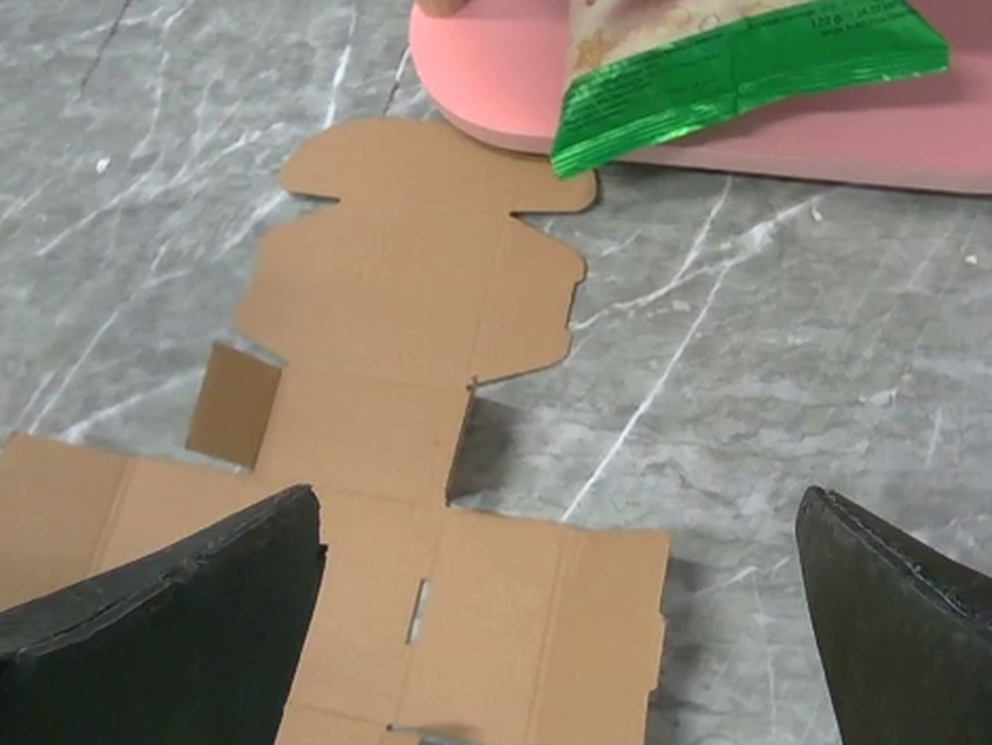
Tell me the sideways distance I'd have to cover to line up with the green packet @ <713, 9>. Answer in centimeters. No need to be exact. About 6 cm right, I think.
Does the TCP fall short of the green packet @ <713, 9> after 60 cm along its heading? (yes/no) No
